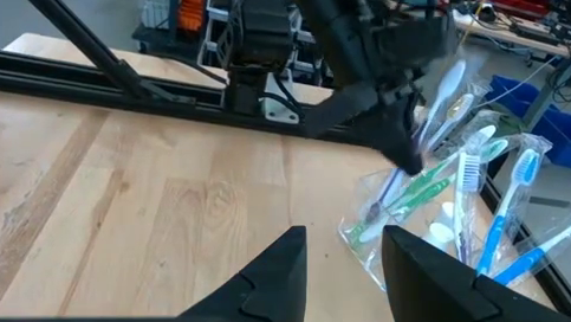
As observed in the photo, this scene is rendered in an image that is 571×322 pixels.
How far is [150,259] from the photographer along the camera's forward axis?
0.351 m

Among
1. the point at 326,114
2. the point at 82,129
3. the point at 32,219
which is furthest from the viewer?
the point at 82,129

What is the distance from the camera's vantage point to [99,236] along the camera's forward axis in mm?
360

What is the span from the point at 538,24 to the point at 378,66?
8.839ft

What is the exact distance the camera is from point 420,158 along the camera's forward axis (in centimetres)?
35.1

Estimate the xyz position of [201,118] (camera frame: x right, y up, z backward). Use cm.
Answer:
(-11.7, 5.9, -54.6)

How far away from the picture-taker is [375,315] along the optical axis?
0.349 metres

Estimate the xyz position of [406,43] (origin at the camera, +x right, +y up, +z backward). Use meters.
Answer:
(0.093, 0.091, -0.292)

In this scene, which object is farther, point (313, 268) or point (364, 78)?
point (313, 268)

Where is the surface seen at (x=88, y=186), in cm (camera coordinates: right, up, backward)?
(-20.5, -2.7, -40.7)

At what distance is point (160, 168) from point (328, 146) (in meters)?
0.244

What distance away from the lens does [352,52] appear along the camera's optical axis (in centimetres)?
29.8

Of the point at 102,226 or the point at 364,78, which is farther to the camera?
the point at 102,226

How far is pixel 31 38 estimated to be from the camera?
2.053ft

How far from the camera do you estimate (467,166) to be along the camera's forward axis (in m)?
0.293

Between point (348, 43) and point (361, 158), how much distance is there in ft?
0.948

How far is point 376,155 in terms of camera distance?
1.906 feet

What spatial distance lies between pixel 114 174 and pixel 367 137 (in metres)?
0.278

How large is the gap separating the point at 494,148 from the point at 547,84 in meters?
2.832

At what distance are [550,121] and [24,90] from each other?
3204 millimetres

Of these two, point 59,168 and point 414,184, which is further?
point 59,168

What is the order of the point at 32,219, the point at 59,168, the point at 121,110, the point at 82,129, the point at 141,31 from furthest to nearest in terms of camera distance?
the point at 141,31 > the point at 121,110 > the point at 82,129 > the point at 59,168 > the point at 32,219

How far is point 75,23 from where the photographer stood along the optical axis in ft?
1.538
